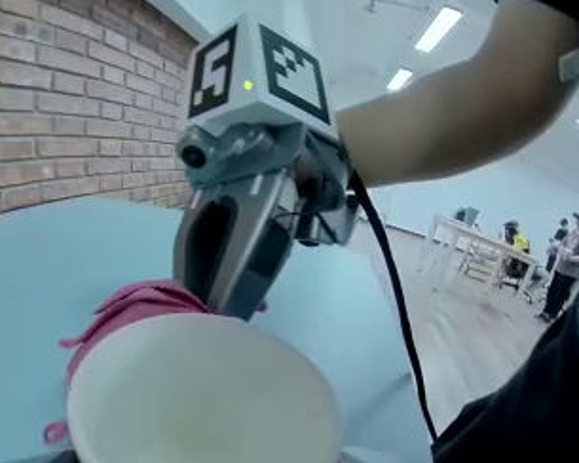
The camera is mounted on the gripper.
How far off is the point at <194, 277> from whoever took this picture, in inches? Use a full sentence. From the viewpoint of this photo, the point at <194, 277> is 6.8 inches away.
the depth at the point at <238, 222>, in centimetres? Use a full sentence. The estimated depth of the point at <238, 222> from the camera is 15.2 centimetres.
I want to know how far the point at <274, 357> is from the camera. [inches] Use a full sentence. Seen from the camera, the point at <274, 357> lies at a depth of 4.2 inches.
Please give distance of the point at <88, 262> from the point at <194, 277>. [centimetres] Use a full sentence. The real-world distance between the point at <88, 262> and the point at <194, 277> is approximately 25.6 centimetres.
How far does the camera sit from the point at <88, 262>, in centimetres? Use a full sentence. The z-distance from the camera to the point at <88, 262> is 32.2 centimetres.
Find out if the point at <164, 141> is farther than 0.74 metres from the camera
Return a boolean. True
